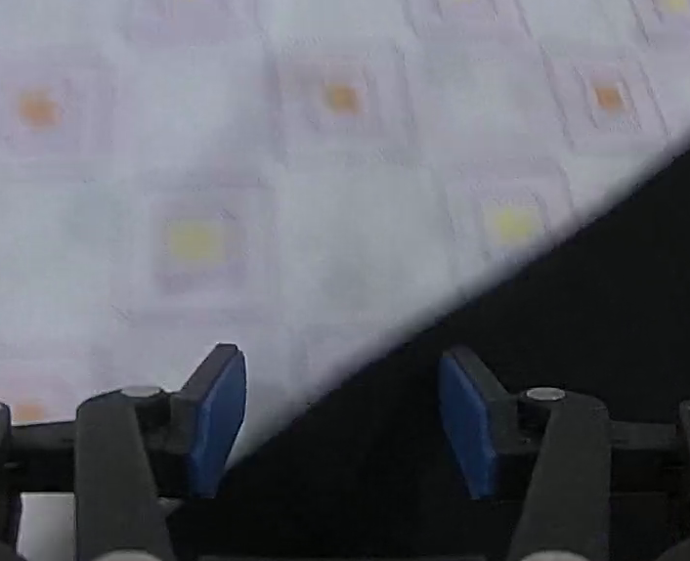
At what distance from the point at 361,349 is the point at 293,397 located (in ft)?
0.07

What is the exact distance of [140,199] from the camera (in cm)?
17.8

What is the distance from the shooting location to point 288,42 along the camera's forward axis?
196 mm

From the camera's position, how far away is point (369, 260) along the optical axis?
18.5cm

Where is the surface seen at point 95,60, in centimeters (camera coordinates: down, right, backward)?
(-5.9, -6.8, -18.5)

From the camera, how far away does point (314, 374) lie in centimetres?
17.8

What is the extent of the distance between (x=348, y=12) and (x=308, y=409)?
113mm

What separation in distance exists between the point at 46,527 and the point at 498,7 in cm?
19.2

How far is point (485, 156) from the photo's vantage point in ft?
0.65

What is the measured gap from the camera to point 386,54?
0.20 meters

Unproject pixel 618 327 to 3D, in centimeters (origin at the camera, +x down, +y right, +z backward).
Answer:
(1.4, 7.5, -19.2)

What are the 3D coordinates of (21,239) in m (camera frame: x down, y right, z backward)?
(-0.009, -0.081, -0.171)

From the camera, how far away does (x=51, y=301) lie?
0.554 feet

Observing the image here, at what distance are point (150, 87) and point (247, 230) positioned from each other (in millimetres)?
48

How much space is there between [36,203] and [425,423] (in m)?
0.11

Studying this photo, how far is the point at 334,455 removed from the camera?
0.17 metres

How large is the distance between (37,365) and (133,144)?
0.06 m

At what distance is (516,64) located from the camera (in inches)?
8.25
